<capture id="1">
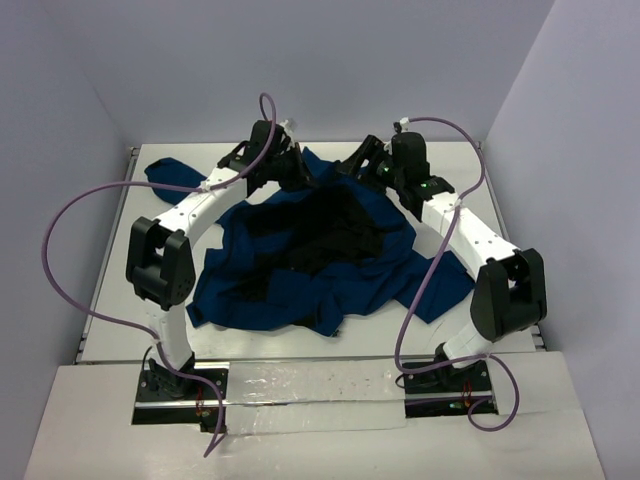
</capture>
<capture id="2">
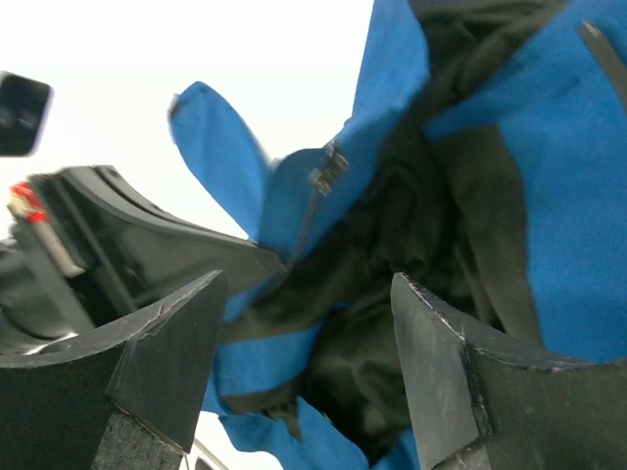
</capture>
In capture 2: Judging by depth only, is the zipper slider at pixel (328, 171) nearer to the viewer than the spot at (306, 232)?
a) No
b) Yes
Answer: b
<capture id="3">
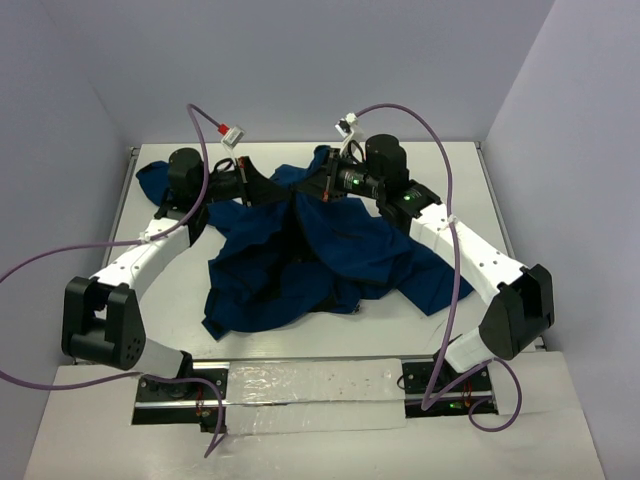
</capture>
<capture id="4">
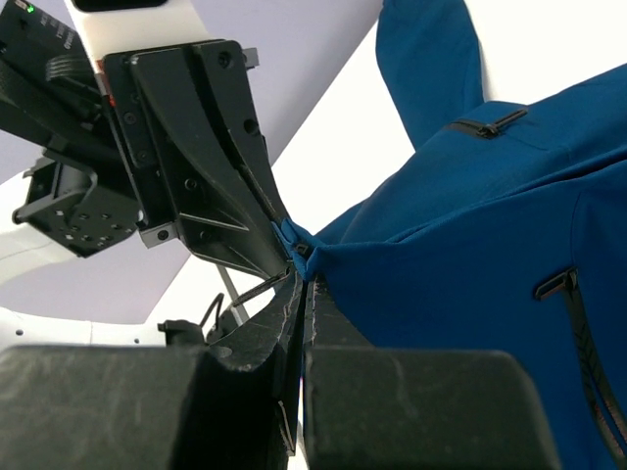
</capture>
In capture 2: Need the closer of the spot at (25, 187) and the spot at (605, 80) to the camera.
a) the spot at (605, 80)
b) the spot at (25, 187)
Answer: b
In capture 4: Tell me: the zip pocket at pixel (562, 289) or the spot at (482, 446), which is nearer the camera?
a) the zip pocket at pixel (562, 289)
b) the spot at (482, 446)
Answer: b
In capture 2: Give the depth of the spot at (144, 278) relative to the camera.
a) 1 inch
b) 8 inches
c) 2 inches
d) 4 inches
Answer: b
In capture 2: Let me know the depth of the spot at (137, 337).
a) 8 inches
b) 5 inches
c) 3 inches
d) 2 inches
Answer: c
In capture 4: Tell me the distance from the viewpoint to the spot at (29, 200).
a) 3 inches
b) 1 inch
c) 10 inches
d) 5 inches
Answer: c
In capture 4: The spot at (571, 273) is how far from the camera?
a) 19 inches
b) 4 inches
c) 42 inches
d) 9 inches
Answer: d
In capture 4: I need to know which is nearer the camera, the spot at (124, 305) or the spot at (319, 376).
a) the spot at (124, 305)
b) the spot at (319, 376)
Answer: b
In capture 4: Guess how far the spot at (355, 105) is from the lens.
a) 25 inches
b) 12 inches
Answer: a
